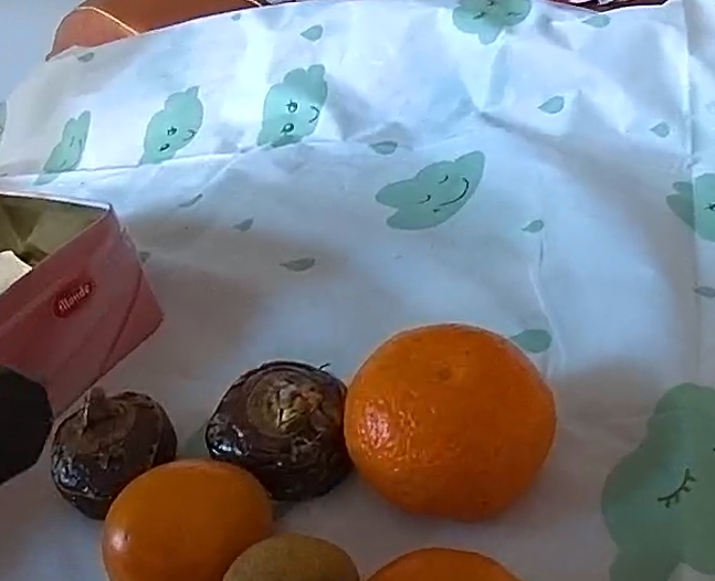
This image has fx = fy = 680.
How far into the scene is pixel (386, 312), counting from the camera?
8.7in
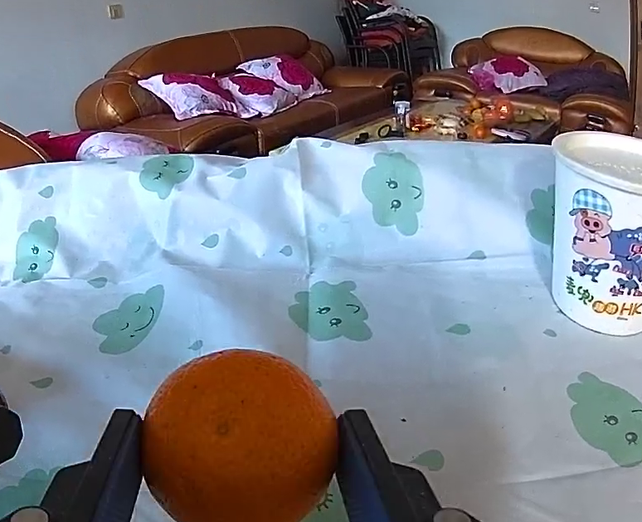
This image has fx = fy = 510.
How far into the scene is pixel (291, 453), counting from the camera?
3.9in
